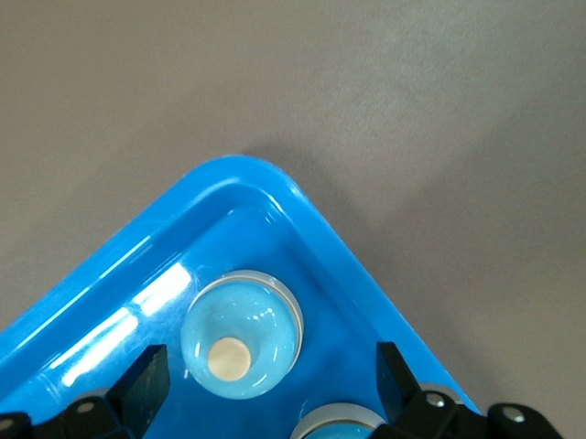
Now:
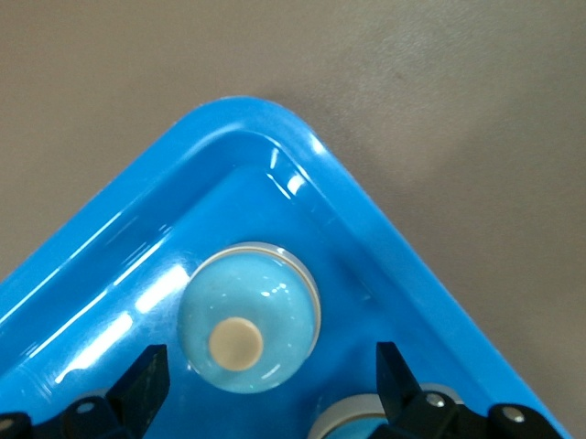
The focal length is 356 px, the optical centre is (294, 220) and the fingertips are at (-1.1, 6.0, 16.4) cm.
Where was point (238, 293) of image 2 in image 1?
[232, 317]
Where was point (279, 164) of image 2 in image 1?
[270, 208]
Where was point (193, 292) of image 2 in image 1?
[195, 314]
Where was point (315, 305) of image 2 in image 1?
[297, 326]
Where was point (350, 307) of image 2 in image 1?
[328, 327]
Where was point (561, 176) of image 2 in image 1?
[511, 222]
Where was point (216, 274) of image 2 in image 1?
[215, 300]
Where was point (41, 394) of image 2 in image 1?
[52, 397]
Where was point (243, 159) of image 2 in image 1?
[240, 201]
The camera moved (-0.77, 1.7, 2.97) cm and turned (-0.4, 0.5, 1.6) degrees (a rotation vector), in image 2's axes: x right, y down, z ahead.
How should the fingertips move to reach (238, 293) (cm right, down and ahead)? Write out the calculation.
Same point in image 1: (232, 317)
Lens distortion: small
With the camera's turn undone = (232, 317) rotated by (0.4, -0.5, -1.6) degrees = (232, 316)
Shift in y = 316 − 293 = 23 px
Pixels from centre = 316 − 220 = 96 px
Depth = (focal length × move down − pixels from centre × move ahead) ÷ shift = (356 × 1.7 − 96 × 2.97) ÷ 23 = (605.2 − 285.12) ÷ 23 = 320.08 ÷ 23 = 13.9 cm
Right of the camera = (x − centre x) × depth ÷ focal length = (238 − 294) × 13.9 ÷ 356 = -2.2 cm
Down from the camera = (y − centre y) × depth ÷ focal length = (293 − 220) × 13.9 ÷ 356 = 2.9 cm
Offset = (right, down, depth) − fingertips = (-2.2, 2.9, 13.9) − (-1.1, 6.0, 16.4) = (-1.1, -3.1, -2.5) cm
Between the fingers? no
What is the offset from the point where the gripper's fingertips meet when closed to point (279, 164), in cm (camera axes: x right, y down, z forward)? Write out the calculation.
Same point in image 1: (270, 208)
Lens distortion: small
With the camera's turn undone = (270, 208) rotated by (0.4, -0.5, -1.6) degrees = (267, 206)
Shift in y = 206 − 164 = 42 px
Pixels from centre = 206 − 220 = -14 px
Depth = (focal length × move down − pixels from centre × move ahead) ÷ shift = (356 × 1.7 − (-14) × 2.97) ÷ 42 = (605.2 − (-41.58)) ÷ 42 = 646.78 ÷ 42 = 15.4 cm
Right of the camera = (x − centre x) × depth ÷ focal length = (279 − 294) × 15.4 ÷ 356 = -0.6 cm
Down from the camera = (y − centre y) × depth ÷ focal length = (164 − 220) × 15.4 ÷ 356 = -2.4 cm
Offset = (right, down, depth) − fingertips = (-0.6, -2.4, 15.4) − (-1.1, 6.0, 16.4) = (0.5, -8.4, -1.0) cm
Between the fingers? no
